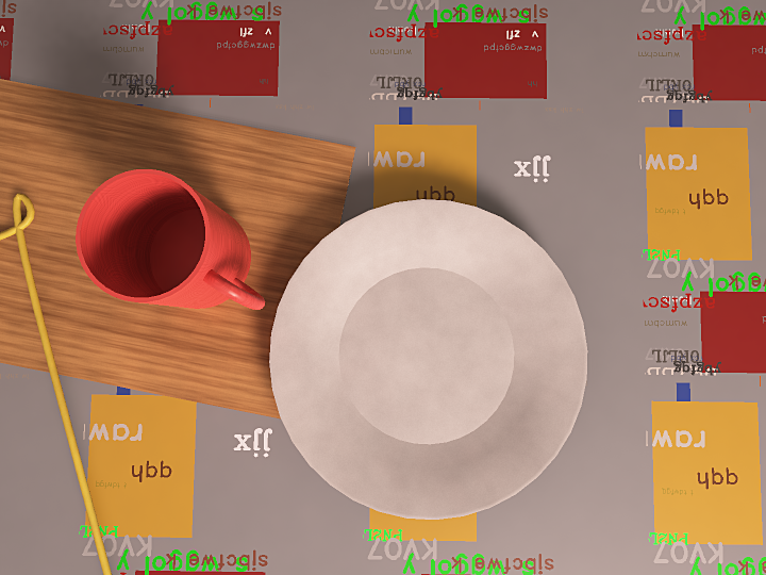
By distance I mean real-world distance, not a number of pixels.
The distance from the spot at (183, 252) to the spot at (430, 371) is 232 mm.
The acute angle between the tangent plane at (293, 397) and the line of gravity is 65°.
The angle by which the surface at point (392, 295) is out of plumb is 90°.
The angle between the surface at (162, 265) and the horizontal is 0°.
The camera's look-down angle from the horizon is 86°.
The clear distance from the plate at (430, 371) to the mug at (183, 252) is 14 mm.
